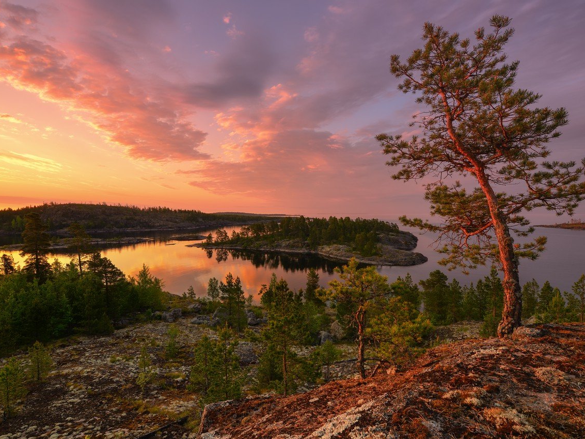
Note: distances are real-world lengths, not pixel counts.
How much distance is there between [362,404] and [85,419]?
20.6 meters

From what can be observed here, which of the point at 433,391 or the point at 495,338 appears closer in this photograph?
the point at 433,391

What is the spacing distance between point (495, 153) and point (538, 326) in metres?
7.49

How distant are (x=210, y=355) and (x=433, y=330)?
47.8 m

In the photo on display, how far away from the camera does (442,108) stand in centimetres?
1285

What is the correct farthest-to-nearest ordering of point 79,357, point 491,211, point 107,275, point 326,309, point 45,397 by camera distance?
point 326,309 > point 107,275 > point 79,357 > point 45,397 > point 491,211

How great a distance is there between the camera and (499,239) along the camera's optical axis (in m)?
11.6

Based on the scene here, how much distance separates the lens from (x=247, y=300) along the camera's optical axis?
60440 mm

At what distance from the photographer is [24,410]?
17.1 m

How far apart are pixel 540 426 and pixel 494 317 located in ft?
167

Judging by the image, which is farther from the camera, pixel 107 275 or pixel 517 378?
pixel 107 275

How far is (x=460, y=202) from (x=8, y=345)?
45754 millimetres

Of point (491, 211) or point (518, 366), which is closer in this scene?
point (518, 366)

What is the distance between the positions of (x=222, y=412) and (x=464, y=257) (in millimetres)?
13658

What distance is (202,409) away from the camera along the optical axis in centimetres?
1811

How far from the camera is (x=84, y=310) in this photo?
35107mm

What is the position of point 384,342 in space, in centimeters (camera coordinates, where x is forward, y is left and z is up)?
(1399, -504, -676)

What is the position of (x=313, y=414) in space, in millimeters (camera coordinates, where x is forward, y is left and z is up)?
(6294, -503, -4866)

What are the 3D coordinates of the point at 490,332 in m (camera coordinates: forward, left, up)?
(37.32, -28.70, -16.46)

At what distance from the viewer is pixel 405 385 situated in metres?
6.44

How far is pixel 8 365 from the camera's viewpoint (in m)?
16.8

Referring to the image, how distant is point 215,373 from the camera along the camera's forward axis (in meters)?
17.6

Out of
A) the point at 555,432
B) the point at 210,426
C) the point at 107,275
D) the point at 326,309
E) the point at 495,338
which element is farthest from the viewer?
the point at 326,309
